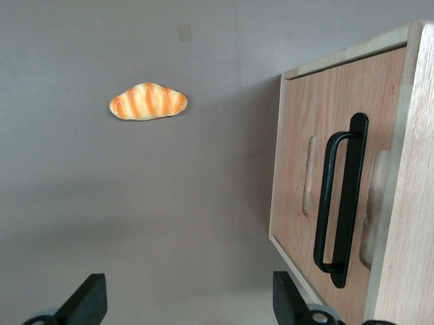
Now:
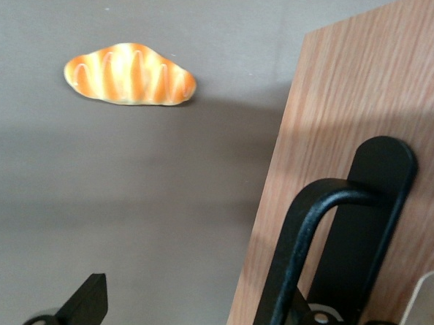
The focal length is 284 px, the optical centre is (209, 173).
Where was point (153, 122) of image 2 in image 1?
[165, 127]
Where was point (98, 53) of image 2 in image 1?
[126, 93]
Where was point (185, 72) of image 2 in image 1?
[179, 93]
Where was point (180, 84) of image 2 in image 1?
[176, 101]
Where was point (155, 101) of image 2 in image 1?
[163, 115]
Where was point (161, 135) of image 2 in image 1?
[172, 135]
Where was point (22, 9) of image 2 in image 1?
[84, 77]
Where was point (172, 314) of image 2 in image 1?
[200, 259]
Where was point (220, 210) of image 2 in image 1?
[220, 180]
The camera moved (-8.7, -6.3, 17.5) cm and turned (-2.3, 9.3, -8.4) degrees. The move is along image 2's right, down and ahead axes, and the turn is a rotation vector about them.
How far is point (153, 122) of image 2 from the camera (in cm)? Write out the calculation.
Match in image 1: (165, 127)
Lens distortion: small
With the camera's turn undone = (165, 127) rotated by (2.3, -9.3, 8.4) degrees = (124, 104)
Disparity in x = 124 - 153 = -29 px
Pixels from centre = 124 - 209 = -85 px
Depth = (focal length * move right - pixels from centre * move ahead) / disparity = (284 * (-8.7) - (-85) * 17.5) / (-29) = (-2470.8 - (-1487.5)) / (-29) = -983.3 / (-29) = 33.9 cm
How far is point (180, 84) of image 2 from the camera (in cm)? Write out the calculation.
Match in image 1: (176, 101)
Lens distortion: small
With the camera's turn undone = (176, 101) rotated by (2.3, -9.3, 8.4) degrees = (140, 79)
Disparity in x = 140 - 180 = -40 px
Pixels from centre = 140 - 209 = -69 px
Depth = (focal length * move right - pixels from centre * move ahead) / disparity = (284 * (-8.7) - (-69) * 17.5) / (-40) = (-2470.8 - (-1207.5)) / (-40) = -1263.3 / (-40) = 31.6 cm
